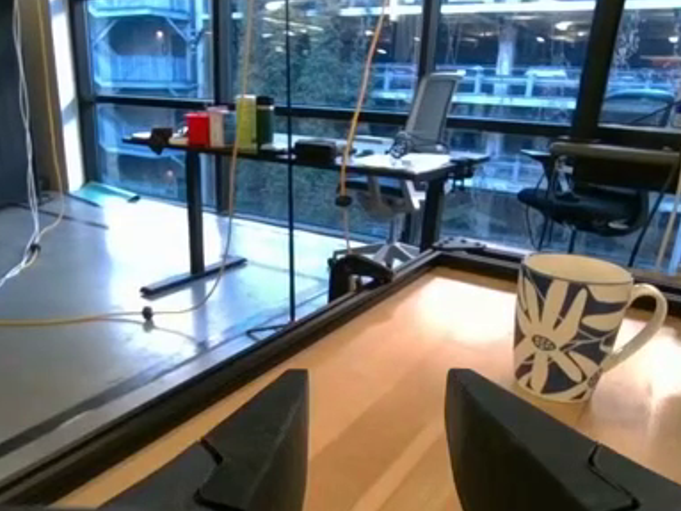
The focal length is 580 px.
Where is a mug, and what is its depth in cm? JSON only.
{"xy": [578, 291], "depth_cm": 43.5}
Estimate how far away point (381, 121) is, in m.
3.423
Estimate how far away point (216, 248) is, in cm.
356.7
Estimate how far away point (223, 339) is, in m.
2.476
